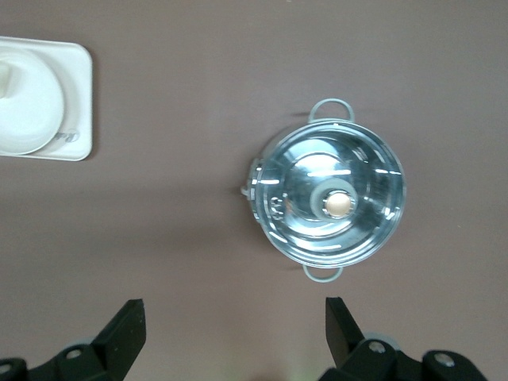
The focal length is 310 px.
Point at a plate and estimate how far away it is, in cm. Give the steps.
Position in the image: (32, 105)
Opposite edges: (32, 53), (32, 152)
Apparent span = 152 − 53 = 99 px
Physical span ≈ 18.4 cm
Distance from the camera = focal length × physical span / apparent span = 310 × 18.4 / 99 = 57.6 cm
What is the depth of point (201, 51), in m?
0.578
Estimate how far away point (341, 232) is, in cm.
56.4
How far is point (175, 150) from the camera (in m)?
0.605
